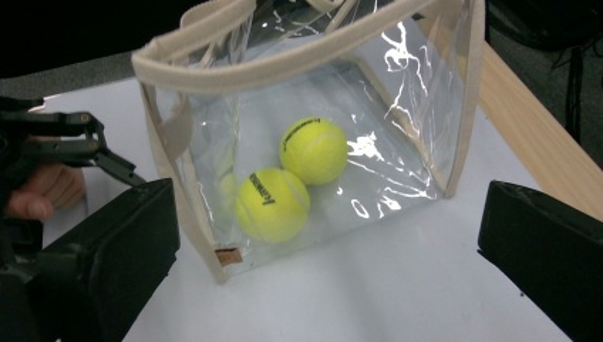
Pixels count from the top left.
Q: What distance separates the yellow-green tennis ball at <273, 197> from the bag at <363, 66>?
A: 23.9 centimetres
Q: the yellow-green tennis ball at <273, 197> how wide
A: 6.2 centimetres
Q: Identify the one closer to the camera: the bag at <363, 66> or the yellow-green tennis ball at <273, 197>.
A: the yellow-green tennis ball
